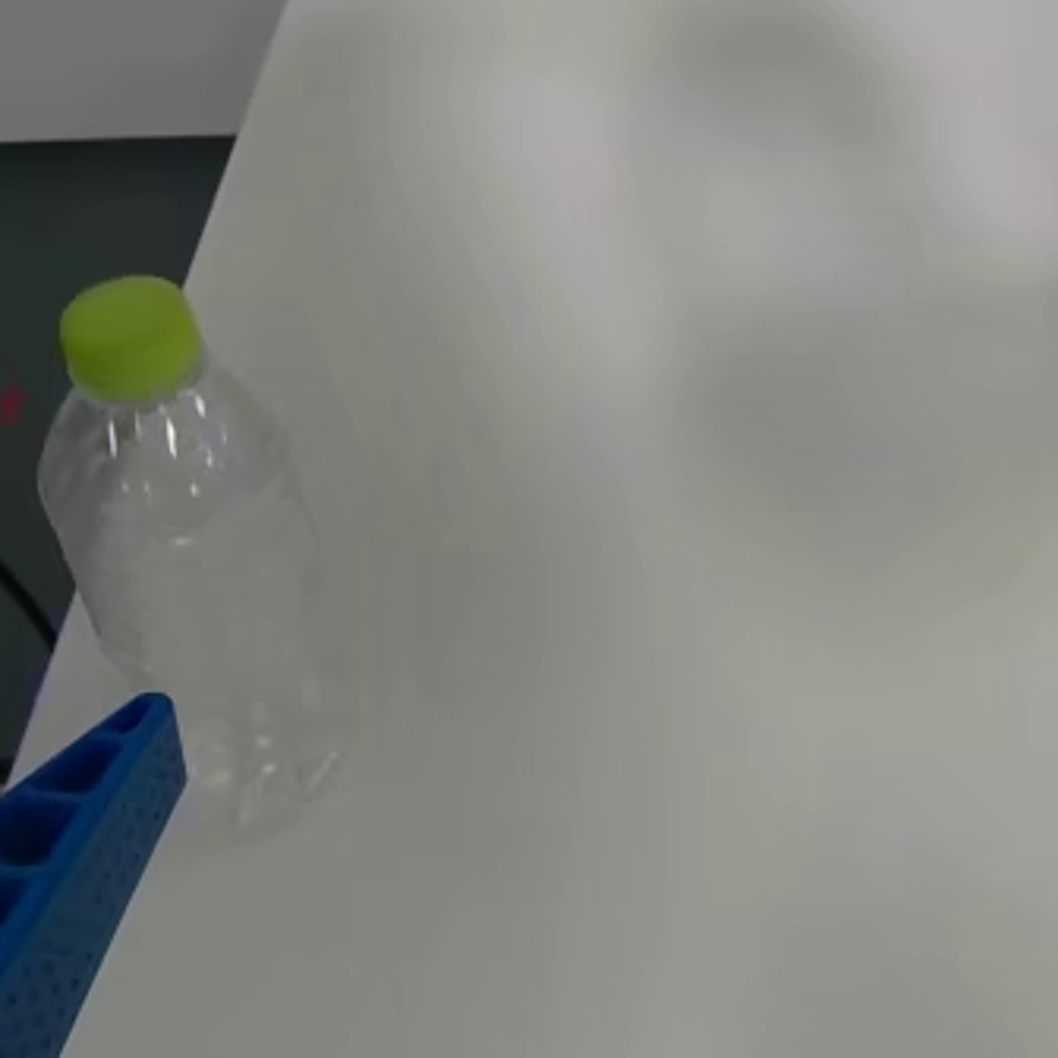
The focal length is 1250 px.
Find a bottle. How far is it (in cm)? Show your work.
Pixel: (187, 587)
Opposite edges: (76, 594), (302, 507)
Size in the image = √((302 − 76)² + (594 − 507)²) = 242 px
Physical size ≈ 6.3 cm
Depth = focal length × physical size / size in the image = 1250 × 6.3 / 242 = 32.5 cm
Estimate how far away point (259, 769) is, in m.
0.40
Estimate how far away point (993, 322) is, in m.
0.63
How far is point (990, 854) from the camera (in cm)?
41.6
